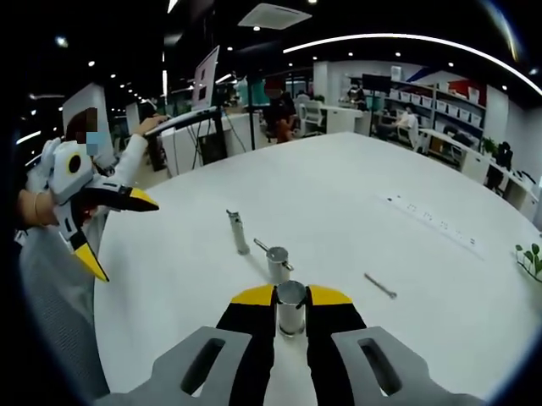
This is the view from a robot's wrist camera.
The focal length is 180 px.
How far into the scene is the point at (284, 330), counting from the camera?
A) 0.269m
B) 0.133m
B)
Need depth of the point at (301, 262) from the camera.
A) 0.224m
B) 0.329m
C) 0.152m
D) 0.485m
A)
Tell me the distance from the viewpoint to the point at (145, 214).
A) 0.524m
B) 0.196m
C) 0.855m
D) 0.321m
D)
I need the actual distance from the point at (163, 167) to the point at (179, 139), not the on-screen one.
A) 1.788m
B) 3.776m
A)
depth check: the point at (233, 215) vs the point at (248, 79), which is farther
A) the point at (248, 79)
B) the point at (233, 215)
A)
